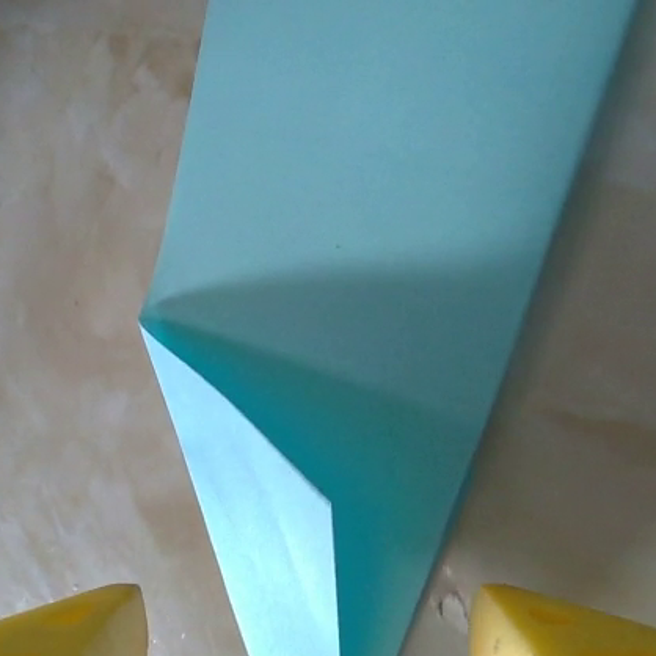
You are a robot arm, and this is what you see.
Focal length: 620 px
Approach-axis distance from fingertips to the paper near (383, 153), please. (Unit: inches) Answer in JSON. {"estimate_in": 2.6}
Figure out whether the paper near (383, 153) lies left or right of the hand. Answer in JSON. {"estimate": "right"}
